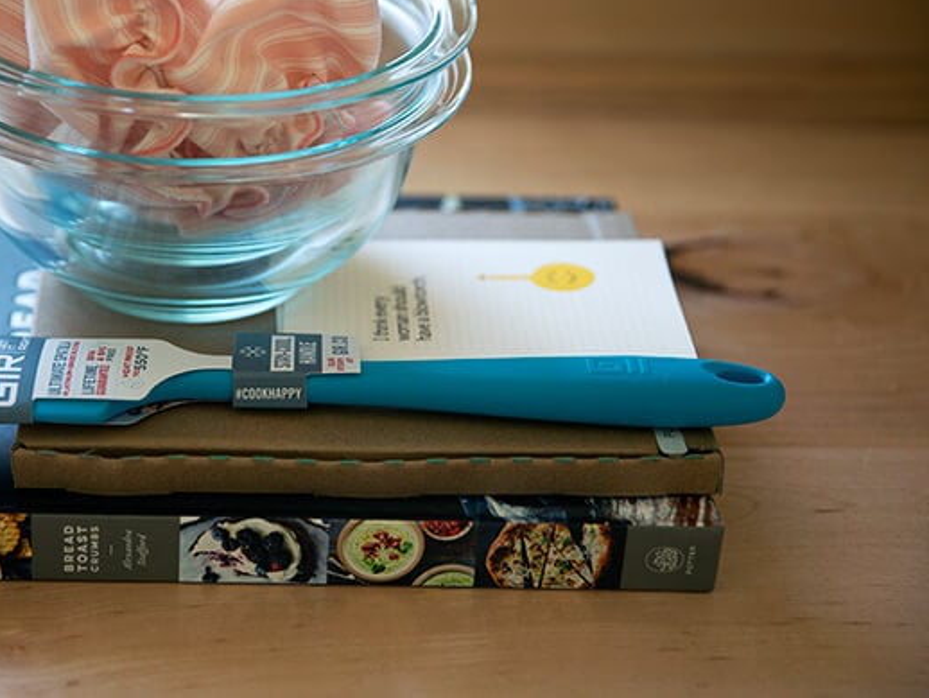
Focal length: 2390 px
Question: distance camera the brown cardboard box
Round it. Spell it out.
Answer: seventy-three centimetres

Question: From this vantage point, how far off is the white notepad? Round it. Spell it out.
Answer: seventy-nine centimetres

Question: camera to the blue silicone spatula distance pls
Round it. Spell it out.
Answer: seventy-three centimetres

